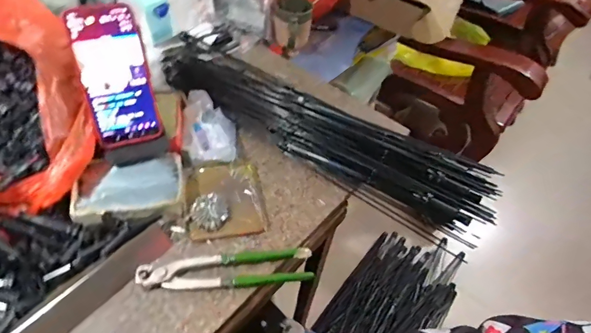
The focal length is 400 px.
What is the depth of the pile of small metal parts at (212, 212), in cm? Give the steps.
Edge pixels: (189, 212), (230, 212)
Actual size across the view: about 5.2 cm
Size in the image = 230 - 189 = 41 px
Depth = focal length * actual size / size in the image = 400 * 5.2 / 41 = 50.7 cm
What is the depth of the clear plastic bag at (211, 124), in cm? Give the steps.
Edge pixels: (202, 90), (202, 164)
Actual size across the view: about 11.1 cm
Size in the image = 164 - 90 = 74 px
Depth = focal length * actual size / size in the image = 400 * 11.1 / 74 = 60.0 cm
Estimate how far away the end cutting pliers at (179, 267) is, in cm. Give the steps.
Edge pixels: (135, 272), (310, 256)
Actual size across the view: about 20.5 cm
Size in the image = sqrt((310 - 135)^2 + (272 - 256)^2) = 176 px
Depth = focal length * actual size / size in the image = 400 * 20.5 / 176 = 46.6 cm
